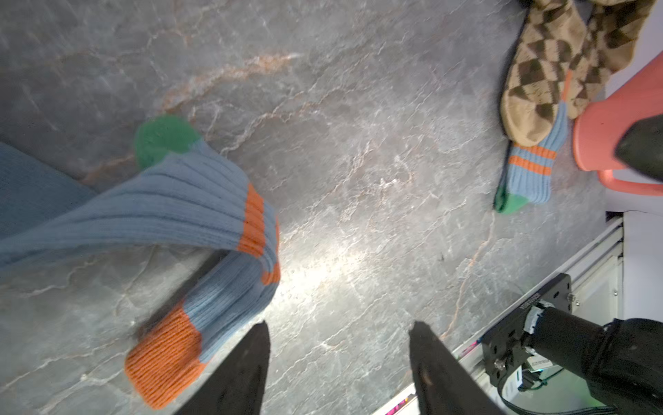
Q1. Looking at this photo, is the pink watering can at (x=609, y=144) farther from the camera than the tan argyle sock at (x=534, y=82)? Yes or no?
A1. yes

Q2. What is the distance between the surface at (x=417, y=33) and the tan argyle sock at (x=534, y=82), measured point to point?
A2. It comes to 0.159 m.

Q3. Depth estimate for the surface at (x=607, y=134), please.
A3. Roughly 0.313 m from the viewpoint.

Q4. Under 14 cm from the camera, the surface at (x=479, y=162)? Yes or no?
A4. no

